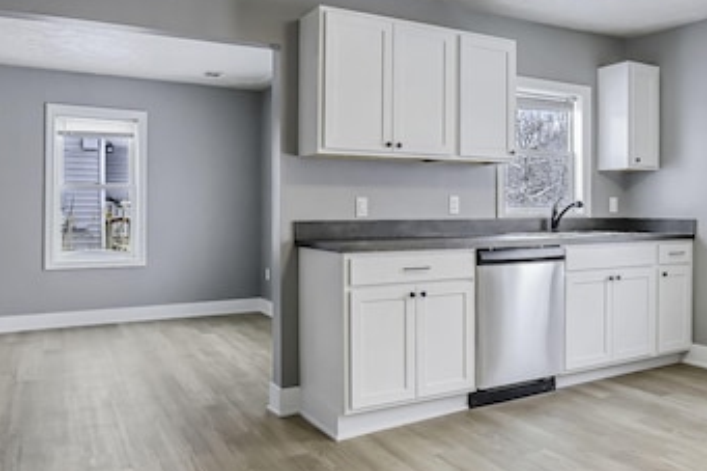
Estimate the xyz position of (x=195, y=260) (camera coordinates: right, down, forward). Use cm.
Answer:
(-163, 25, 748)

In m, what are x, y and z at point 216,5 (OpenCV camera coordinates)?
(-0.72, -1.26, 3.75)

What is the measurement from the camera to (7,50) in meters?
6.13

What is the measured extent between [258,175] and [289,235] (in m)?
3.85

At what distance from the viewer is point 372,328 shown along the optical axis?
3443 mm

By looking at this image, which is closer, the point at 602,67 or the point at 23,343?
the point at 602,67

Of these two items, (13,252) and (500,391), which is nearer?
(500,391)

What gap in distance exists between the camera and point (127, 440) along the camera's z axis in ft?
11.8

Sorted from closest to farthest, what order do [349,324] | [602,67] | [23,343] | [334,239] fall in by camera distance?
[349,324] < [334,239] < [602,67] < [23,343]

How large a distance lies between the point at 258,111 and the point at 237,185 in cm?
87

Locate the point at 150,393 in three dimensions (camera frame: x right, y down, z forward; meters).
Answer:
(-1.24, 0.98, 4.47)

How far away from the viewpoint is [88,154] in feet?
23.7

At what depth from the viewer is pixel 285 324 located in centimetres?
398

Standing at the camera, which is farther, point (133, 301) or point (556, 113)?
point (133, 301)

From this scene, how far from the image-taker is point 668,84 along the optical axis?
4716 millimetres

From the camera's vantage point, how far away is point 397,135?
3.84 meters

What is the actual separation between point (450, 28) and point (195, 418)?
2839mm

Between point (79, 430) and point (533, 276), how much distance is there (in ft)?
8.52

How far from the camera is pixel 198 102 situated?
7.41m

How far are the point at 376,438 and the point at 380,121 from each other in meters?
1.71

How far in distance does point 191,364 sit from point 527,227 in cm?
270

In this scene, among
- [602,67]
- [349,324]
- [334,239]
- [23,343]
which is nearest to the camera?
[349,324]

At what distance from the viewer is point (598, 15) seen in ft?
14.5
